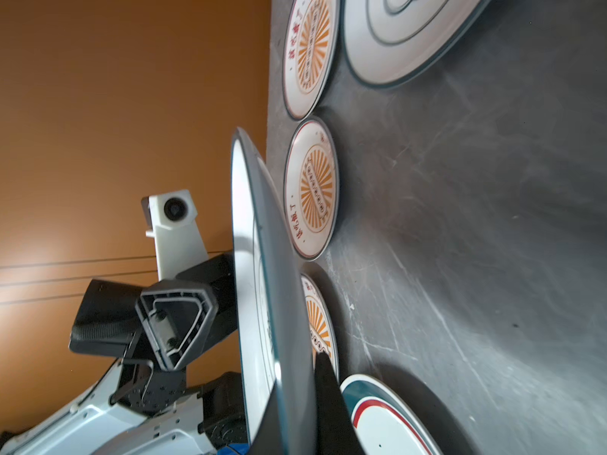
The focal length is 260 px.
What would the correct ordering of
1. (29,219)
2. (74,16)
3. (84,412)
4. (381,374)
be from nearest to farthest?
(381,374)
(84,412)
(74,16)
(29,219)

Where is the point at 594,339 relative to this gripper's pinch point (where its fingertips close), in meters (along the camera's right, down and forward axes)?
(0.129, -0.002, 0.018)

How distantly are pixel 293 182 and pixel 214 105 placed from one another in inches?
12.05

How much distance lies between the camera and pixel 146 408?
11.69 inches

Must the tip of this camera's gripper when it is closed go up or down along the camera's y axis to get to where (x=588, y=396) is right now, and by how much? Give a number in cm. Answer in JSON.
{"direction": "down", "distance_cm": 2.3}

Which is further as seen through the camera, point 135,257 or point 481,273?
point 135,257

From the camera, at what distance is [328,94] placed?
322 mm

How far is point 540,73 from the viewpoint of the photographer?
0.126 metres

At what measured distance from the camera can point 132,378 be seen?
306 millimetres

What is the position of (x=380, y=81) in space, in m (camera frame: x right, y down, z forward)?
(0.064, -0.113, 0.208)

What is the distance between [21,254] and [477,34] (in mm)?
791

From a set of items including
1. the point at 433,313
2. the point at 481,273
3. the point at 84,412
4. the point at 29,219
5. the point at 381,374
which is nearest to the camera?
the point at 481,273

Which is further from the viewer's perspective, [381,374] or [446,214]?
[381,374]

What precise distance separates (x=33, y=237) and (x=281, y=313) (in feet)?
2.331

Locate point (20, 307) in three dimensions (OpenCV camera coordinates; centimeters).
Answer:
(-59.4, 15.8, 54.4)

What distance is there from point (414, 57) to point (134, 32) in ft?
1.878

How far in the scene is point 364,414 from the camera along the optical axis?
0.262 meters

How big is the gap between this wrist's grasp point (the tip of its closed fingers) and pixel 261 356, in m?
0.101

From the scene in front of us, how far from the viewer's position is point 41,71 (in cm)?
46.8

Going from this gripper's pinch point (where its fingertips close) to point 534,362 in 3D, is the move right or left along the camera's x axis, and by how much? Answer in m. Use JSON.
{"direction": "right", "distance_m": 0.121}

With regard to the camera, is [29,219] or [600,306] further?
[29,219]

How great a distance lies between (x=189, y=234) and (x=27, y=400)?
2.356ft

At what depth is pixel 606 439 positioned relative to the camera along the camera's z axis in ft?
0.368

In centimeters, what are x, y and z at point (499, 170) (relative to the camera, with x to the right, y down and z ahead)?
(11.2, -3.1, 14.5)

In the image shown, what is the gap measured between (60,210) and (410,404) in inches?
27.12

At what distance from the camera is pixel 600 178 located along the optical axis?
109 millimetres

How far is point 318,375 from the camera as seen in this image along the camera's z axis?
0.264ft
